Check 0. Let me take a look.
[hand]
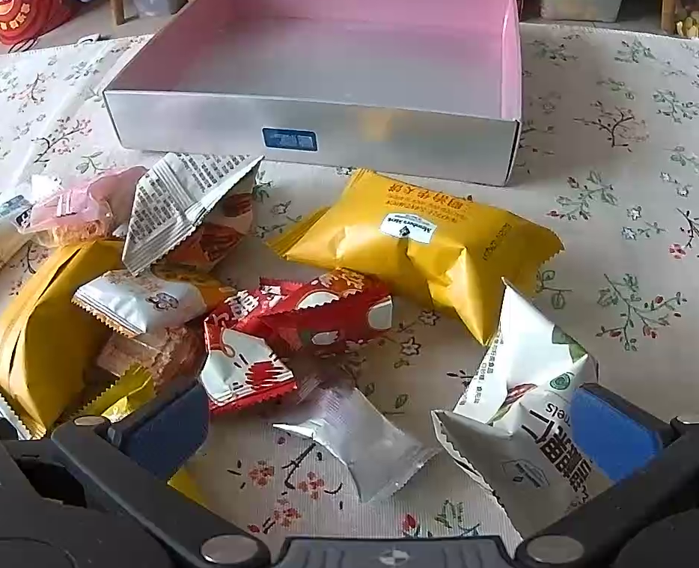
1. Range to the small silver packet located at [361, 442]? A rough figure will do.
201 mm
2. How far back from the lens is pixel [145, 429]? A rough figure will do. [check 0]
100 mm
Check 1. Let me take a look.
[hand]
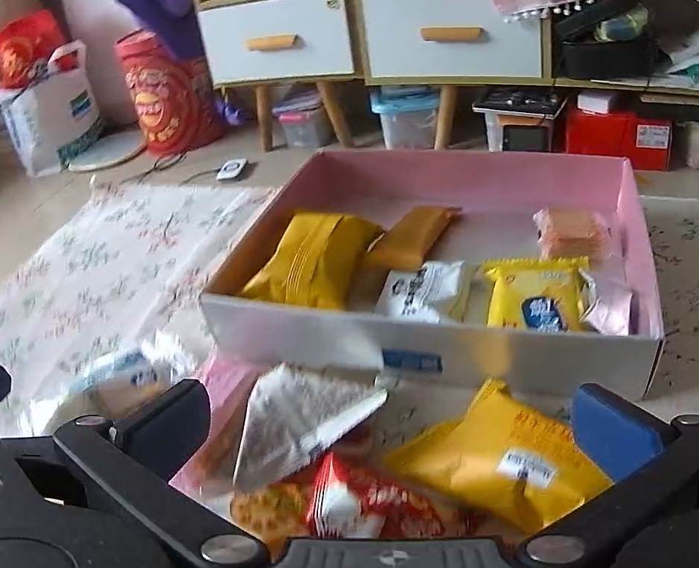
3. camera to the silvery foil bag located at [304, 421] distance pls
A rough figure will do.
238 mm
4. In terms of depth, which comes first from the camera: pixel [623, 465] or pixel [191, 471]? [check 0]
pixel [623, 465]
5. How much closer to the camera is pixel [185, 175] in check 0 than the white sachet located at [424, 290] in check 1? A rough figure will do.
80 mm
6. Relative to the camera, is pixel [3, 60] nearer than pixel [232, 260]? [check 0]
no
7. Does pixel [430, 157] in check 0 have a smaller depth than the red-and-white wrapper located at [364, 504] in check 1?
no
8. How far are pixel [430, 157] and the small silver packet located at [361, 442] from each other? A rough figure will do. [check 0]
163 mm
